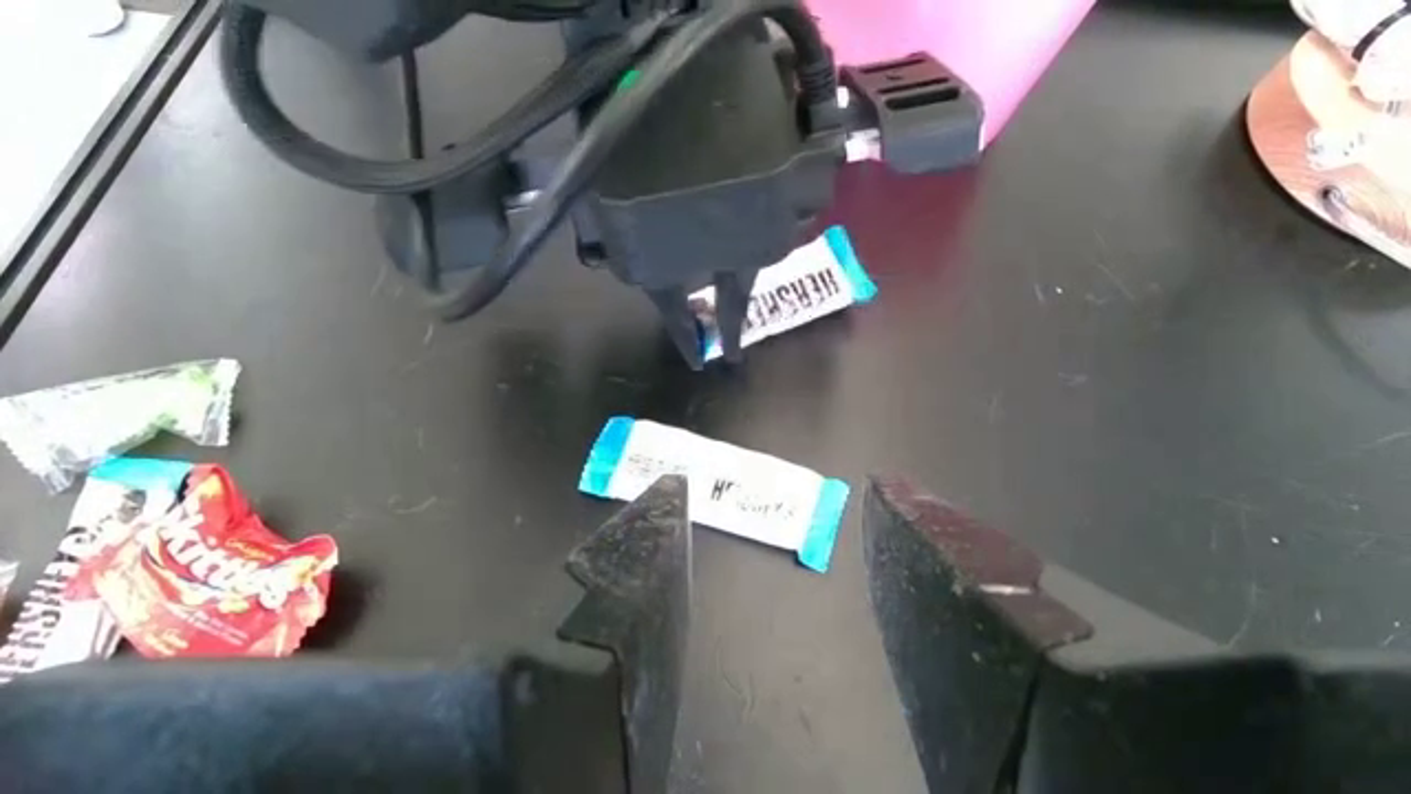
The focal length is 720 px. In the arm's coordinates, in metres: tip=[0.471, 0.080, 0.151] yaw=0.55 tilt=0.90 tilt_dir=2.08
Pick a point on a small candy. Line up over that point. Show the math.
Small candy: pixel (766, 499)
Going straight down, the gripper lands at: (710, 679)
Offset right in the picture ≈ 0.019 m
Offset up in the picture ≈ 0.060 m
Picture right, in the arm's axes = (cos(yaw), sin(yaw)) = (cos(0.55), sin(0.55)) = (0.853, 0.523)
Picture up, in the arm's axes = (-sin(yaw), cos(yaw)) = (-0.523, 0.853)
Move = offset right · picture right + offset up · picture up = 0.019 · (0.853, 0.523) + 0.060 · (-0.523, 0.853) = (-0.015, 0.061) m
Goal = tip + move = (0.471, 0.080) + (-0.015, 0.061) = (0.456, 0.141) m
Distance to move = √((-0.015)² + 0.061²) = 0.063 m
Lined up before moving (within 0.02 m)? 0.063 ≥ 0.02, so no
